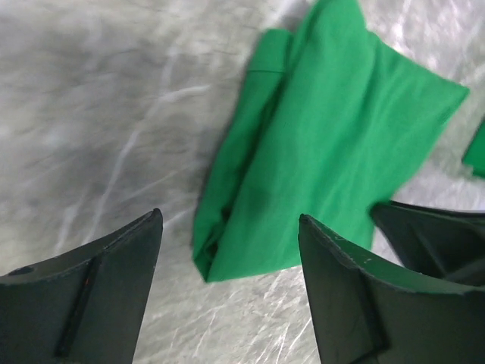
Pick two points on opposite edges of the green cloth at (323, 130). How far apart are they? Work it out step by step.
Actual span ≈ 18.8 cm
Edge pixels: (228, 279), (380, 41)
Span in the image = √((380 − 228)² + (279 − 41)²) = 282 px
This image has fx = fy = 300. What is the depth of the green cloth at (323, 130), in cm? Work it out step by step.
Distance = focal length × actual span ÷ span in the image = 300 × 18.8 ÷ 282 = 20.0 cm
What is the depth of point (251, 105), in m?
0.171
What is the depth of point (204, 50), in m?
0.158
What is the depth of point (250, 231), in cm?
18.3
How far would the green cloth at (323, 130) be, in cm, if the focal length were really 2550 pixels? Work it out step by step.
Distance = focal length × actual span ÷ span in the image = 2550 × 18.8 ÷ 282 = 170.0 cm
